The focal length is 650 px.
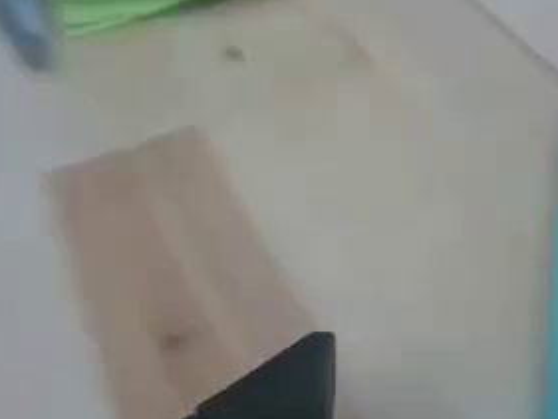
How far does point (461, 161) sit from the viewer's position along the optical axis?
0.152 meters

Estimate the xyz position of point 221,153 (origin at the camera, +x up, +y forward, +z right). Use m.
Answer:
(0.013, 0.165, -0.013)

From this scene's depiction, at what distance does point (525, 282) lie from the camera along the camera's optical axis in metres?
0.127

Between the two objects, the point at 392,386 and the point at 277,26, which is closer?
the point at 392,386

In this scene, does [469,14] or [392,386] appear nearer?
[392,386]

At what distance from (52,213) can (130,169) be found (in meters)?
0.020

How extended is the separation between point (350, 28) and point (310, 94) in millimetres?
32

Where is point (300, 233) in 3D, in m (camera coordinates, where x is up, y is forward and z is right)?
(-0.005, 0.145, 0.005)

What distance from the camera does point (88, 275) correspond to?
0.477ft

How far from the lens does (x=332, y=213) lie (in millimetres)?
147

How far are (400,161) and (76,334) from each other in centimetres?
8.0

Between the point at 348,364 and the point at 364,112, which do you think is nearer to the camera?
the point at 348,364

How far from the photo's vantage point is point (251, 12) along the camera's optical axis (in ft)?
0.671

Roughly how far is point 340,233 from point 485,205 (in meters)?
0.034

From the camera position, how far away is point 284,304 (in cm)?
13.3

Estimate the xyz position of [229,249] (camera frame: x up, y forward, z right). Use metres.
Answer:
(-0.009, 0.144, -0.010)

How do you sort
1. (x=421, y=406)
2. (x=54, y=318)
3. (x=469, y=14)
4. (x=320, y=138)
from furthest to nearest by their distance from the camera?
(x=469, y=14) → (x=320, y=138) → (x=54, y=318) → (x=421, y=406)

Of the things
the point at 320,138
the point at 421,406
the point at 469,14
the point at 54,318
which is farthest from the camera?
the point at 469,14

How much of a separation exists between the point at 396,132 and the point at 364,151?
0.011 metres

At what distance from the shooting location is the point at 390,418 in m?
0.113

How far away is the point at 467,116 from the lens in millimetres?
163

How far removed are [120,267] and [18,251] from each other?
0.078ft

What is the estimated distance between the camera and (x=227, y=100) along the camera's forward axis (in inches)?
7.02
